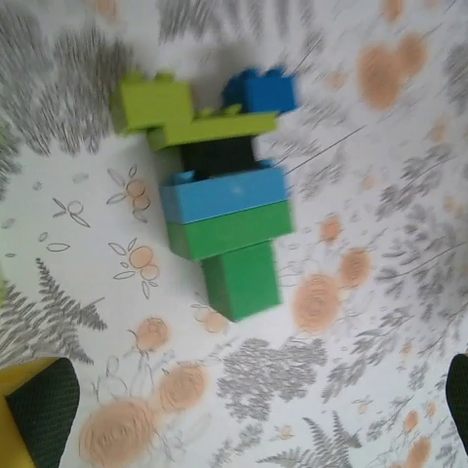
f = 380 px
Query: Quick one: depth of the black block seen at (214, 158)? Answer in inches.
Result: 7.6 in
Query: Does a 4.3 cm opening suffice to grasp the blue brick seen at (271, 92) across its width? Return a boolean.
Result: true
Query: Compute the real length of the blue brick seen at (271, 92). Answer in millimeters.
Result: 40 mm
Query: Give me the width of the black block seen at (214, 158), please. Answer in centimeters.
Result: 1.8 cm
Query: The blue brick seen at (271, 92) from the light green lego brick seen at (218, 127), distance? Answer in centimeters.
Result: 3.8 cm
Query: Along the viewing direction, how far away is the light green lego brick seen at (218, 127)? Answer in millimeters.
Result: 189 mm
